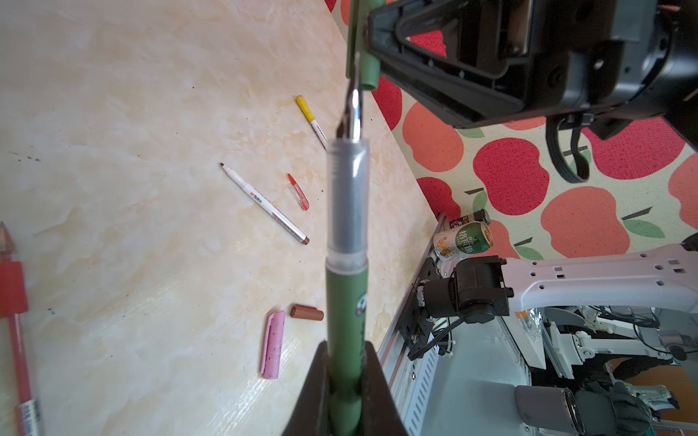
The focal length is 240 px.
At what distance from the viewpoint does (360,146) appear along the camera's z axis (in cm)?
5.5

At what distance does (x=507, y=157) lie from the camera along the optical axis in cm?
57.9

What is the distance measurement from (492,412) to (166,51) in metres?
0.811

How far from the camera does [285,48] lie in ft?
1.387

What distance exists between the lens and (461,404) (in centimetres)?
45.4

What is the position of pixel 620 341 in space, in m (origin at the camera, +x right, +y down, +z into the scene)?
(1.069, 0.464, 0.944)

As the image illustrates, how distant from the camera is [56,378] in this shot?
0.497 feet

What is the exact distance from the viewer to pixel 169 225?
220 mm

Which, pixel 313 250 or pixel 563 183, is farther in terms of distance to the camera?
pixel 563 183

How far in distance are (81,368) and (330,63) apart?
21.76 inches

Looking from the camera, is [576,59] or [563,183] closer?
[576,59]

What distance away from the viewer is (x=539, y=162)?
1.815 feet

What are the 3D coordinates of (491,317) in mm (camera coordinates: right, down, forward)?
(222, 147, 367)

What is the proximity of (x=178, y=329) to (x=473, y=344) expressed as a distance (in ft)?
1.973

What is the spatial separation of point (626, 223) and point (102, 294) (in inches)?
33.49

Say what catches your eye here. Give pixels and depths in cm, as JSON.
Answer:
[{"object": "yellow cap", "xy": [311, 117], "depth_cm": 39.9}, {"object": "dark green pen", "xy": [346, 298], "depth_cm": 6.5}]

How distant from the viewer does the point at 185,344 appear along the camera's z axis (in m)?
0.201

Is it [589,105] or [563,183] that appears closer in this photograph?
[589,105]
